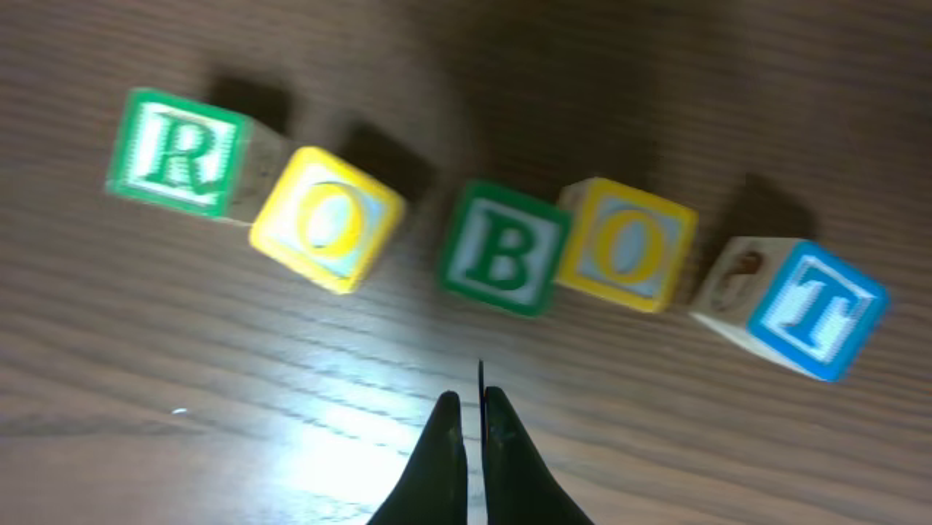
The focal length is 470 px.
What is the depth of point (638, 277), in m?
0.125
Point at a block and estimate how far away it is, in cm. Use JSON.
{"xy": [788, 301], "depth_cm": 12.7}
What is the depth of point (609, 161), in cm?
15.3
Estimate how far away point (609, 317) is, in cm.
15.6
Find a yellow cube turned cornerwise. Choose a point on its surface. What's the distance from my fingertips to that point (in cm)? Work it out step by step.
Where the fingertips would meet: pixel (460, 434), depth ≈ 9.5 cm
Yellow cube turned cornerwise: pixel (331, 213), depth ≈ 12.3 cm
Forward = object depth - fingertip depth = 12.3 - 9.5 = 2.8 cm
Right of the fingertips ≈ -3.4 cm
Down from the fingertips ≈ -4.7 cm
Straight-line distance = √(forward² + right² + down²) = √(2.8² + (-3.4)² + (-4.7)²) = 6.4 cm
